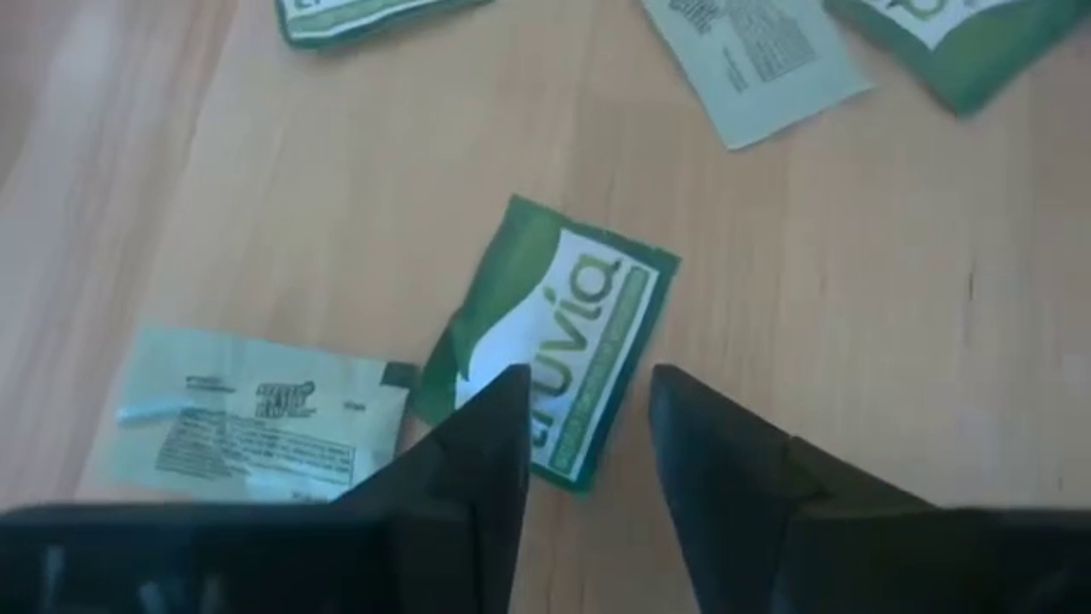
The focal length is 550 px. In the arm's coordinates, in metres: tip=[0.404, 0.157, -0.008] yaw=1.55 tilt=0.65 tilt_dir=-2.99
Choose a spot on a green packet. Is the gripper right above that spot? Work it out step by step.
Green packet: pixel (544, 341)
Where the gripper would land: (600, 400)
Error right in the picture ≈ -0.011 m
Error up in the picture ≈ 0.012 m
Picture right, in the arm's axes = (cos(yaw), sin(yaw)) = (cos(1.55), sin(1.55)) = (0.021, 1.000)
Picture up, in the arm's axes = (-sin(yaw), cos(yaw)) = (-1.000, 0.021)
Move = error right * picture right + error up * picture up = -0.011 * (0.021, 1.000) + 0.012 * (-1.000, 0.021) = (-0.012, -0.011) m
Target = tip + move = (0.404, 0.157) + (-0.012, -0.011) = (0.392, 0.146) m
Length of the move = sqrt((-0.012)^2 + (-0.011)^2) = 0.016 m
Lined up (within 0.02 m)? 0.016 < 0.02, so yes
